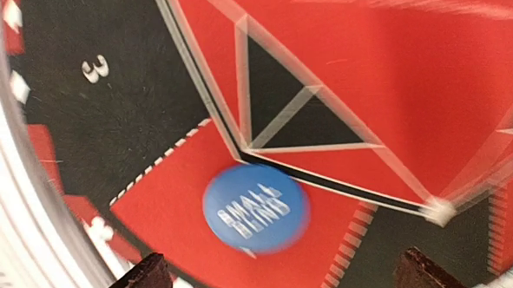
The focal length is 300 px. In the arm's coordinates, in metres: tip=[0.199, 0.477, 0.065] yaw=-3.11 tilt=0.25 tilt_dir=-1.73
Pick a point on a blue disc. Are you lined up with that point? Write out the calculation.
Blue disc: pixel (256, 208)
Where the gripper would land: (277, 209)
Error right in the picture ≈ -0.010 m
Error up in the picture ≈ 0.001 m
Picture right, in the arm's axes = (cos(yaw), sin(yaw)) = (cos(-3.11), sin(-3.11)) = (-1.000, -0.032)
Picture up, in the arm's axes = (-sin(yaw), cos(yaw)) = (0.032, -1.000)
Move = error right × picture right + error up × picture up = -0.010 × (-1.000, -0.032) + 0.001 × (0.032, -1.000) = (0.010, -0.001) m
New position = tip + move = (0.199, 0.477) + (0.010, -0.001) = (0.209, 0.476) m
Length of the move = √(0.010² + (-0.001)²) = 0.010 m
Lined up (within 0.02 m)? 0.010 < 0.02, so yes
